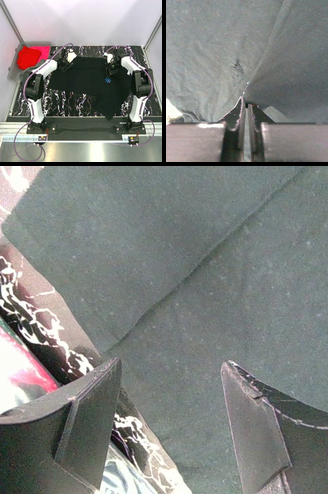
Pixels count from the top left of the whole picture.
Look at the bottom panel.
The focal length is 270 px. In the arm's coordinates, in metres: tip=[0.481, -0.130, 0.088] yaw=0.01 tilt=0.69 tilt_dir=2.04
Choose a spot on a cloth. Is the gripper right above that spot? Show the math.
Cloth: pixel (262, 268)
Going straight down, the gripper lands at: (202, 335)
Error right in the image ≈ 0.042 m
Error up in the image ≈ 0.053 m
Image right, in the arm's axes = (cos(yaw), sin(yaw)) = (cos(0.01), sin(0.01)) = (1.000, 0.010)
Image up, in the arm's axes = (-sin(yaw), cos(yaw)) = (-0.010, 1.000)
Move = error right · image right + error up · image up = 0.042 · (1.000, 0.010) + 0.053 · (-0.010, 1.000) = (0.041, 0.053) m
Goal = tip + move = (0.481, -0.130) + (0.041, 0.053) = (0.522, -0.077) m
Distance to move = √(0.041² + 0.053²) = 0.067 m
Lined up (within 0.02 m)? 0.067 ≥ 0.02, so no
